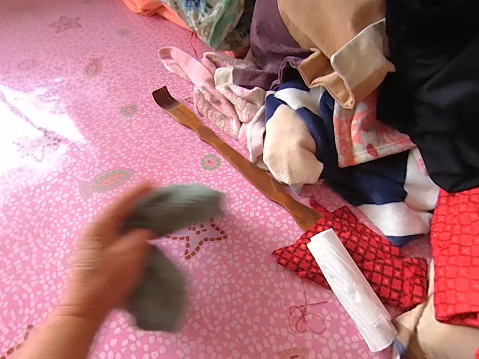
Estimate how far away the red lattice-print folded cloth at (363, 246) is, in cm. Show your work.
Opposite edges: (307, 230), (421, 303)
Physical span ~ 17.7 cm
Span in pixels = sqrt((421 - 307)**2 + (303 - 230)**2) = 135 px
Focal length ~ 270 px
Depth = focal length * physical span / span in pixels = 270 * 17.7 / 135 = 35.4 cm
